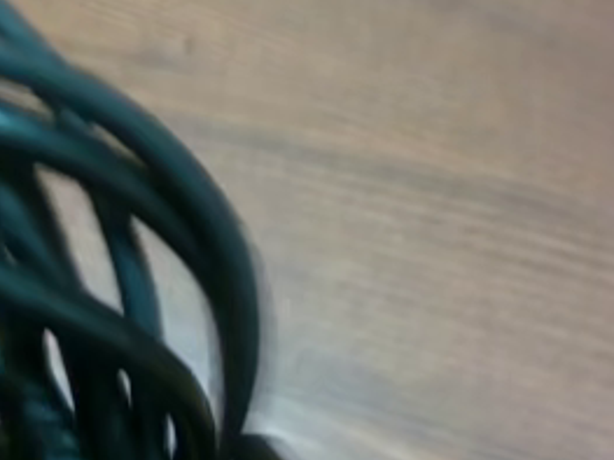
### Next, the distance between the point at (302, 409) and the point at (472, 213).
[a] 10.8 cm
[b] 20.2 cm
a

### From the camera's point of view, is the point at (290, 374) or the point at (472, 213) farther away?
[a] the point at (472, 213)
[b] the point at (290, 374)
a

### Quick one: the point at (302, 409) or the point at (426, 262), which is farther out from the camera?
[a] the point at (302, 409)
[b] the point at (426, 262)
b

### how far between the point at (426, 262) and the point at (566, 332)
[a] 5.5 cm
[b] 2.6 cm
a

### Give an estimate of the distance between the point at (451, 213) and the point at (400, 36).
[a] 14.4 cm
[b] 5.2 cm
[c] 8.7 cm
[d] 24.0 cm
c

